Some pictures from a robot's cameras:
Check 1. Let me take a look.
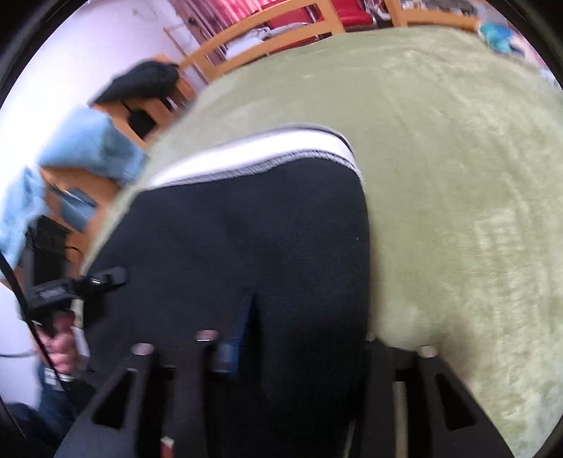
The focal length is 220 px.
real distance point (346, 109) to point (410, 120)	0.109m
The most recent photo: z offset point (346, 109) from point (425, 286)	0.154m
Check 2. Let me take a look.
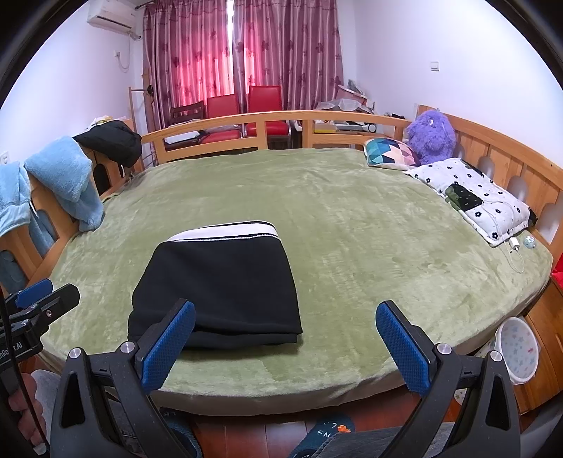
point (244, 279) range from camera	0.397m
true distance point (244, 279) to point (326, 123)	1.813m
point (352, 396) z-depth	0.327m
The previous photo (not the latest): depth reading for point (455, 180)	0.156m
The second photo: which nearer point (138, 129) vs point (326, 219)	Point (326, 219)
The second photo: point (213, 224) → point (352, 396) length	0.593m
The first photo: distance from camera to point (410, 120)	0.218m
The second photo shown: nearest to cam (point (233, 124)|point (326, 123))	Point (233, 124)
